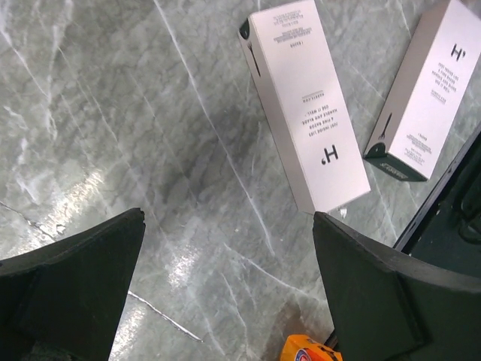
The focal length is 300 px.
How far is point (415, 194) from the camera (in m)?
0.312
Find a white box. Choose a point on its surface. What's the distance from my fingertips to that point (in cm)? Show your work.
Where the fingertips would meet: pixel (227, 217), depth ~ 14.9 cm
White box: pixel (409, 134), depth ~ 26.2 cm
Forward = object depth - fingertip depth = 26.2 - 14.9 = 11.3 cm
Right of the fingertips ~ 15.9 cm
Down from the fingertips ~ -6.0 cm
Straight-line distance = sqrt(forward**2 + right**2 + down**2) = sqrt(11.3**2 + 15.9**2 + (-6.0)**2) = 20.4 cm
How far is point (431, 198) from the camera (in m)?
0.320
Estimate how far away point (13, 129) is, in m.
0.204
